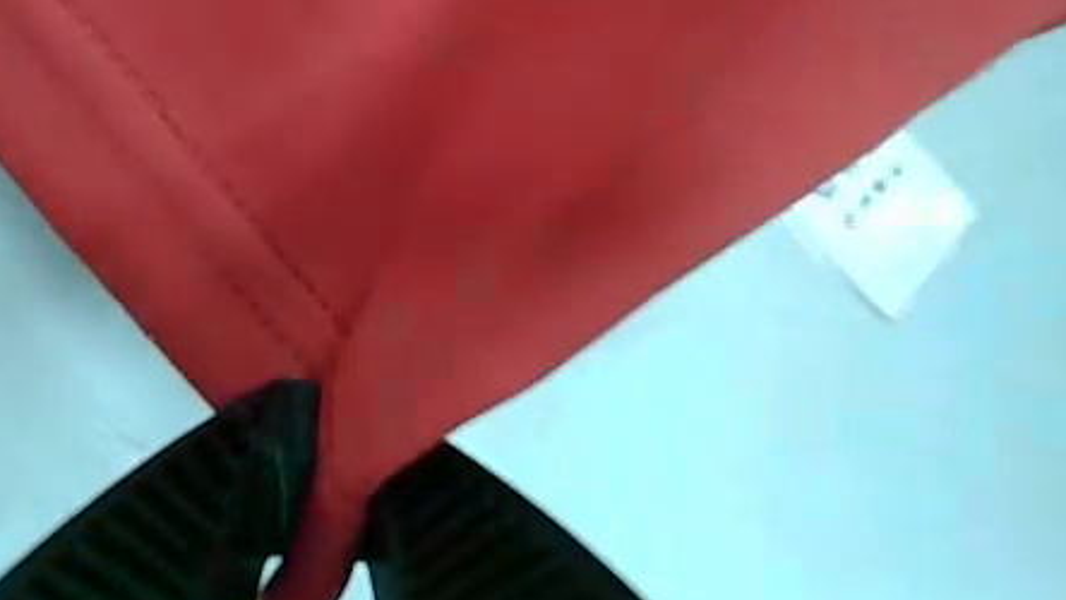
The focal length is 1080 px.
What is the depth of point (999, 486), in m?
0.190
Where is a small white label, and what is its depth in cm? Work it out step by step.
Pixel: (879, 222)
Endpoints: (838, 271), (935, 158)
Apparent span = sqrt((935 - 838)^2 + (271 - 158)^2) = 149 px
Physical span ≈ 2.2 cm
Distance = focal length * physical span / apparent span = 1080 * 2.2 / 149 = 15.9 cm
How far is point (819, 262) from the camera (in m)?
0.169
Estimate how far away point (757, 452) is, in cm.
18.4
